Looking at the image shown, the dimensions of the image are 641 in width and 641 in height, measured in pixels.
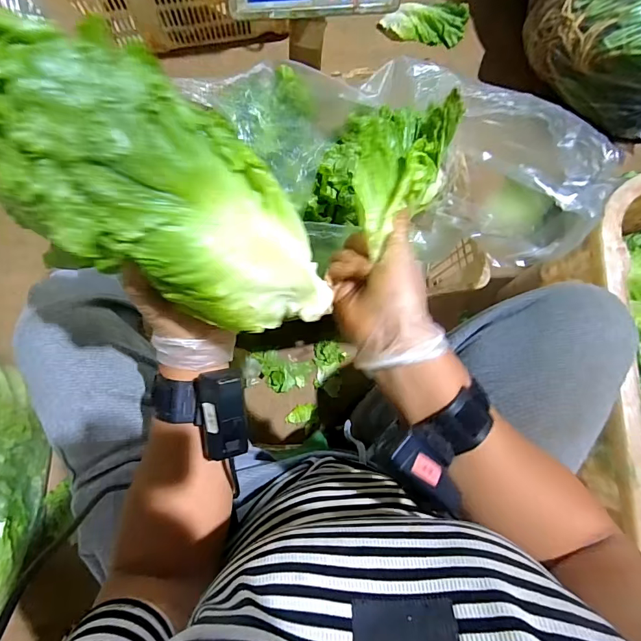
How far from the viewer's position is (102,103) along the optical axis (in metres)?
0.194

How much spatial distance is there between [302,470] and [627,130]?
937mm

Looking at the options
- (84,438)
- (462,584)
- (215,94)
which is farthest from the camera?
(215,94)

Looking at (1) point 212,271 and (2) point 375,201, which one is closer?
(1) point 212,271

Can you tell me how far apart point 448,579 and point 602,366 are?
0.941 feet

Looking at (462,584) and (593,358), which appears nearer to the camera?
(462,584)

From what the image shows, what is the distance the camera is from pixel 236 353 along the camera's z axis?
0.753 meters

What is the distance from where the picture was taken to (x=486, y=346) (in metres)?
0.443

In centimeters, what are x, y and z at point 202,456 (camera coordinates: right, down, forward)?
(-10.0, 11.4, 33.1)

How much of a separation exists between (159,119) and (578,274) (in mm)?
547

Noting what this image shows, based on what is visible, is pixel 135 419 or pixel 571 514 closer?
pixel 571 514

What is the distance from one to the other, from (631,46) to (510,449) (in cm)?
76.2

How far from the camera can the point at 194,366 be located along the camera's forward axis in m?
0.324

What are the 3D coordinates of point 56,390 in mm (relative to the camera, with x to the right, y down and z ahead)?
(-261, 70, 382)

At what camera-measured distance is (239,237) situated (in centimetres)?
25.0

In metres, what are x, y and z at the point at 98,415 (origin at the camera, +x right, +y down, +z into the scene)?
(-0.222, 0.095, 0.388)

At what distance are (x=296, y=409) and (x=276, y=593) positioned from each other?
1.819ft

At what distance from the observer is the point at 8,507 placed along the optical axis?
1.935 feet

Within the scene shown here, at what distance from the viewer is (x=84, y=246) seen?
0.669ft

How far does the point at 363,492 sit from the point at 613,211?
417 millimetres

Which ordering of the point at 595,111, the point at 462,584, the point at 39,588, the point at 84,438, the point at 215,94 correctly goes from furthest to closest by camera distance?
1. the point at 595,111
2. the point at 39,588
3. the point at 215,94
4. the point at 84,438
5. the point at 462,584

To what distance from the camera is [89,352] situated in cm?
39.9

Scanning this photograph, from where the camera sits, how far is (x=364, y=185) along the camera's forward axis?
328mm
